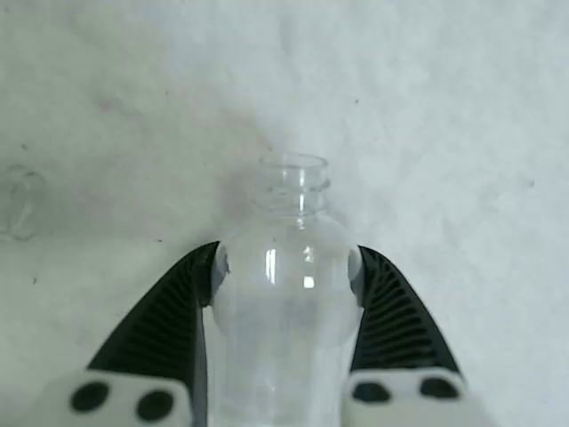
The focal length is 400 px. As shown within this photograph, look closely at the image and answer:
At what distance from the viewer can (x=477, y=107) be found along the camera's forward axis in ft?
0.497

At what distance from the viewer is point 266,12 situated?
0.133 meters

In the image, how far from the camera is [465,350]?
0.182 m

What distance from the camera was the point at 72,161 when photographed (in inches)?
5.47

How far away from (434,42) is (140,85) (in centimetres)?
10.3

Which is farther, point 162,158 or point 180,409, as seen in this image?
point 162,158

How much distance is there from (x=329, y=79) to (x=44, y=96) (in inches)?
3.76

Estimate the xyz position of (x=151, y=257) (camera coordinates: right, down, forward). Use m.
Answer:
(-0.053, 0.017, 0.152)

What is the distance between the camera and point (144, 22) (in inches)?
5.09

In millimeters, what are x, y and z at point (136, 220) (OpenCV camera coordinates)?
(-57, 2, 147)

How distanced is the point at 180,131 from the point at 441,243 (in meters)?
0.112

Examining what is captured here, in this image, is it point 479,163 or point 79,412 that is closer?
point 79,412

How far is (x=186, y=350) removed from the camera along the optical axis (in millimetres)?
93

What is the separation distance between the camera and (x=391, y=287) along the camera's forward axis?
11.6 centimetres

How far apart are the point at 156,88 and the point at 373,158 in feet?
0.267

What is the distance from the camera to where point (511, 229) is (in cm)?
16.8

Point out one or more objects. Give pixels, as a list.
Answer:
- faint clear bottle (17, 205)
